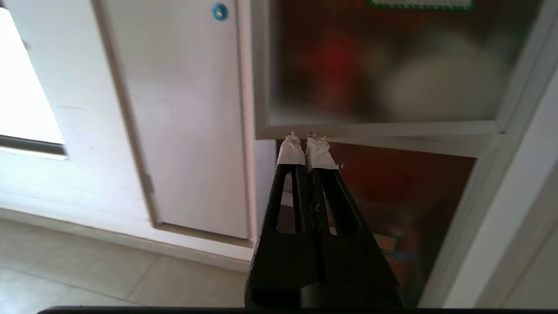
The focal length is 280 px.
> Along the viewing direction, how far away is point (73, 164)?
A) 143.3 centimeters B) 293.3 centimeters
A)
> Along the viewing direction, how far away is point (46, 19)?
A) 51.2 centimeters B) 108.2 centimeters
B)
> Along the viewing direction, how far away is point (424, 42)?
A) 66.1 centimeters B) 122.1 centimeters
A)
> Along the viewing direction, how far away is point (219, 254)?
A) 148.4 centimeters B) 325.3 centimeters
A)
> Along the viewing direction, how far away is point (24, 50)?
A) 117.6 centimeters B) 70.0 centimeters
A)
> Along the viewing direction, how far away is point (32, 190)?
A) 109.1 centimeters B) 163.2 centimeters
B)
